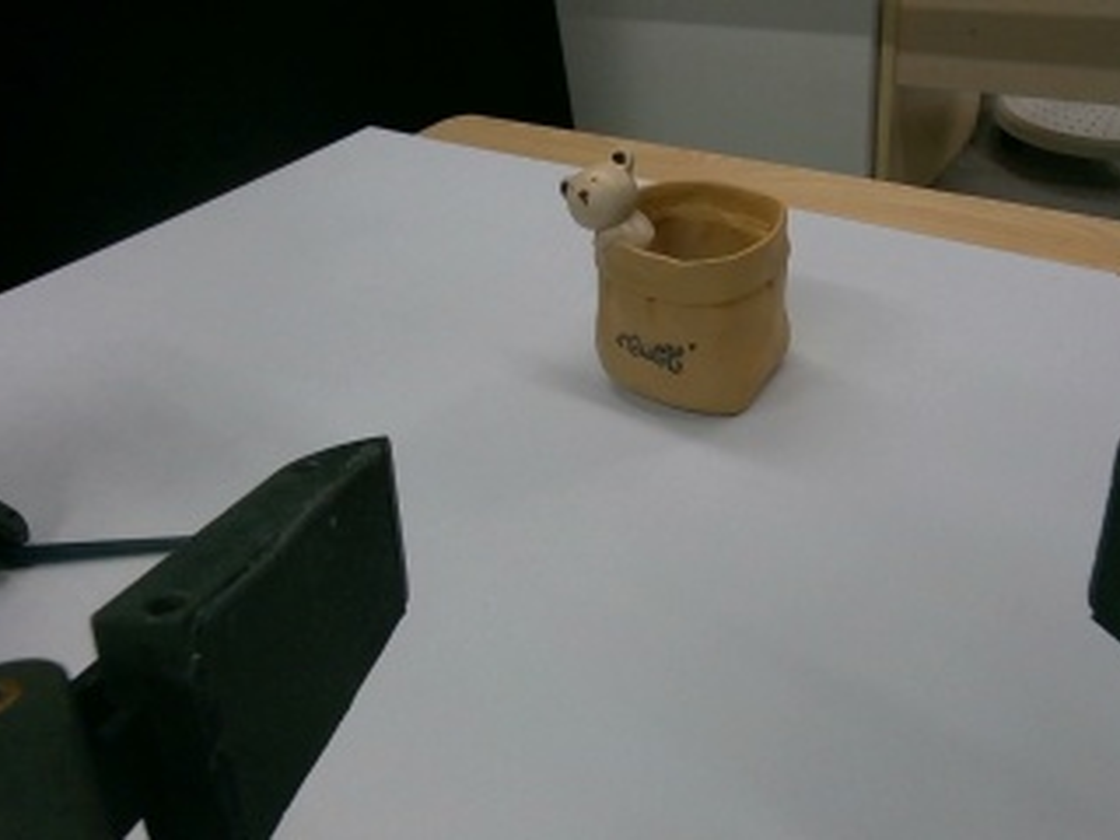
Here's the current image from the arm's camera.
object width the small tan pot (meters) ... 0.076
